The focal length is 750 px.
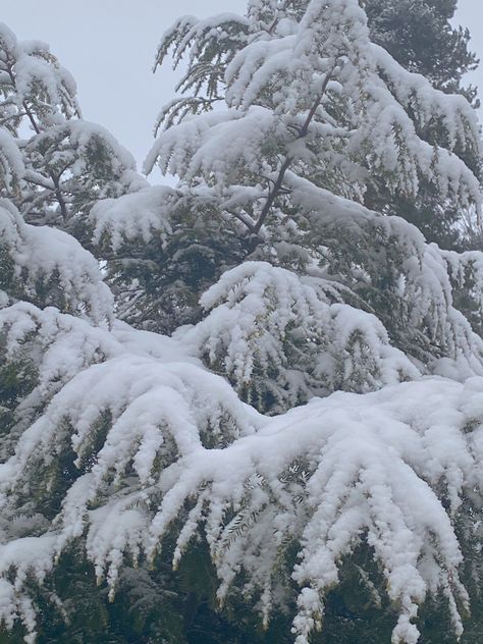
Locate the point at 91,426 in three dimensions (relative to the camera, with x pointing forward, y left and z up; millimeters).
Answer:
(2092, 418, -290)

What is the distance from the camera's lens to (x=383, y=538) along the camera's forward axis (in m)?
1.67

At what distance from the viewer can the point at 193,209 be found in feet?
11.2

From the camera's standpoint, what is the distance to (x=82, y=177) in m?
4.17

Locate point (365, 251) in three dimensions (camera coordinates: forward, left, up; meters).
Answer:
(3.49, -0.57, 0.33)

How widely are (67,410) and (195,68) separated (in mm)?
3810

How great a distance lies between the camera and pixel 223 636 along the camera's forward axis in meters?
2.64

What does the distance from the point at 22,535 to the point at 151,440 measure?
74 cm

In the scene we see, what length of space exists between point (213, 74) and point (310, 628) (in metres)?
4.33

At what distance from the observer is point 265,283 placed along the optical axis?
2840mm

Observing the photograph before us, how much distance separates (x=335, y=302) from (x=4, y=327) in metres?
1.54

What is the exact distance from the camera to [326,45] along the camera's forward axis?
2.94 meters

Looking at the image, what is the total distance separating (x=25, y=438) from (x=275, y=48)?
6.92 ft

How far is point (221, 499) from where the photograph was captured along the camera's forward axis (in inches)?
73.5

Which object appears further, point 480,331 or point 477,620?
point 480,331

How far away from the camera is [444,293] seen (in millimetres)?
3537

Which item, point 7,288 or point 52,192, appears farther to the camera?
point 52,192

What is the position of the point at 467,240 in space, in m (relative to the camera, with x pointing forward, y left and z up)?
(10.93, -3.28, 1.18)

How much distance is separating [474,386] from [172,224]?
199 centimetres

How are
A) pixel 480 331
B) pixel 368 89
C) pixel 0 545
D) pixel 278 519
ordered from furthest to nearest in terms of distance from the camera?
pixel 480 331 → pixel 368 89 → pixel 0 545 → pixel 278 519

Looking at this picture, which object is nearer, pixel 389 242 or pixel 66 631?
pixel 66 631

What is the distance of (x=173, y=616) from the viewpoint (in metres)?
2.29

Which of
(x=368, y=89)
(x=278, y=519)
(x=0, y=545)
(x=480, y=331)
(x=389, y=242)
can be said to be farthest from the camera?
(x=480, y=331)
